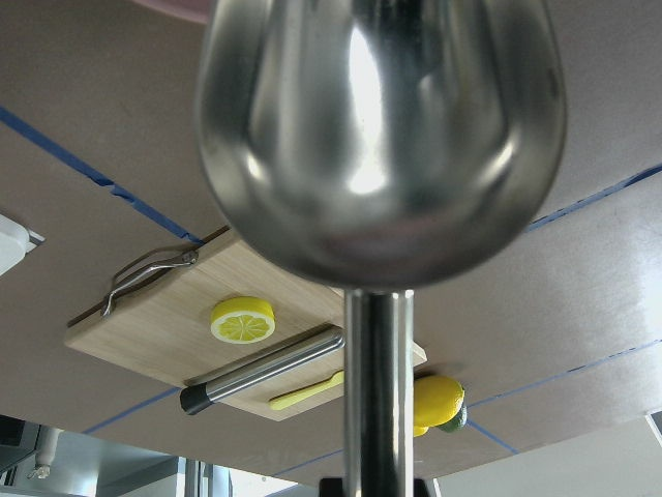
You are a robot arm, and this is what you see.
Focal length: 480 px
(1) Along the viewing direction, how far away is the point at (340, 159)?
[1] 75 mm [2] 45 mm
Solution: 1
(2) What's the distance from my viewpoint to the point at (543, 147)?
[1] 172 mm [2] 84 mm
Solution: 2
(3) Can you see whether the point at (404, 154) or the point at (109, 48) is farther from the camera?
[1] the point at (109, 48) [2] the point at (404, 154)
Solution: 1
